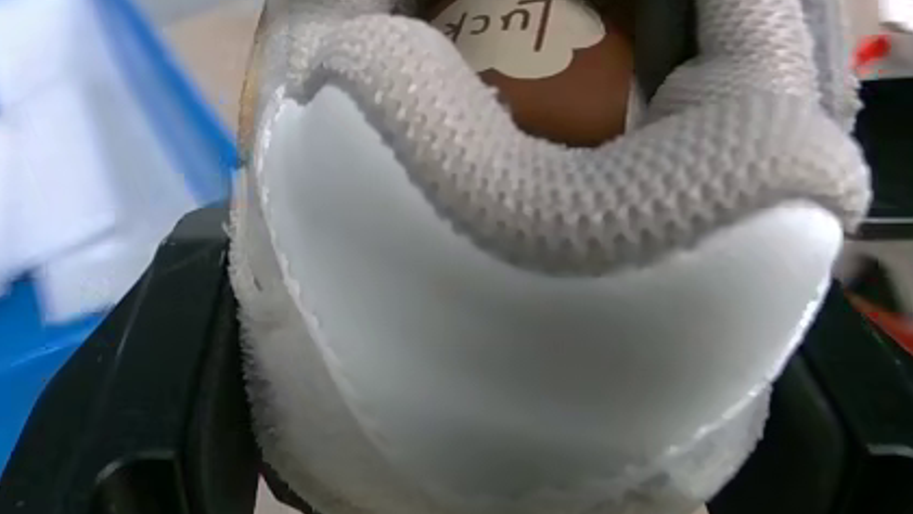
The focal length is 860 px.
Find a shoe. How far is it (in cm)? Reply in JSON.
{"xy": [519, 315], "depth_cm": 5.6}
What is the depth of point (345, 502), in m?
0.069
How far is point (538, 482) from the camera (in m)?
0.061
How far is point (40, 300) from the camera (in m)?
0.350
